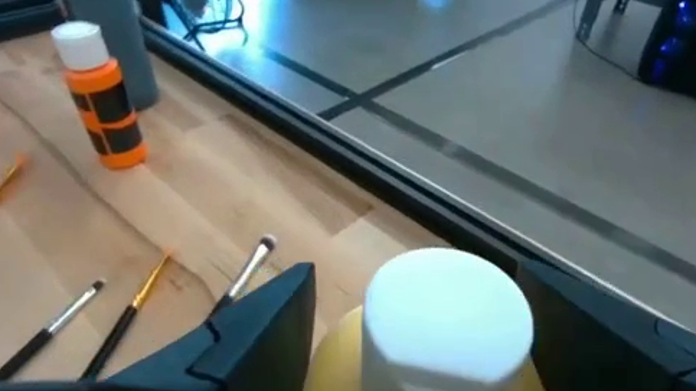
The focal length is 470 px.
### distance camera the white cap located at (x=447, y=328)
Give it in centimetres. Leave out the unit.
7.0

